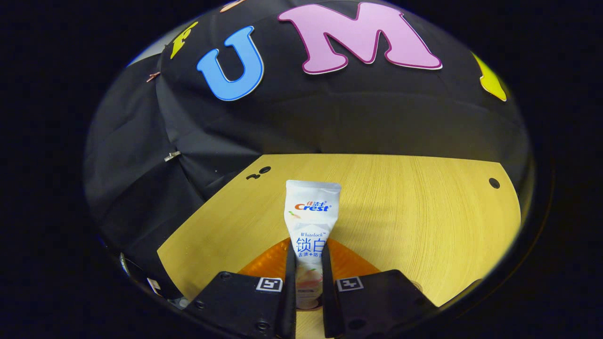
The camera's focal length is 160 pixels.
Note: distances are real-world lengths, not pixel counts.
line length the spot at pixel (x=267, y=230) to the spot at pixel (x=398, y=230) = 28 cm
closest between the spot at pixel (x=398, y=230) and the spot at pixel (x=183, y=188) = The spot at pixel (x=398, y=230)
the spot at pixel (x=226, y=141) observed depth = 73 cm
the spot at pixel (x=357, y=277) depth value = 6 cm
the spot at pixel (x=300, y=221) distance from lens = 12 cm
measured depth of the spot at pixel (x=267, y=230) = 32 cm
the spot at pixel (x=400, y=103) distance to camera = 30 cm
point-to-point distance the spot at pixel (x=357, y=277)–the spot at pixel (x=400, y=103) = 44 cm
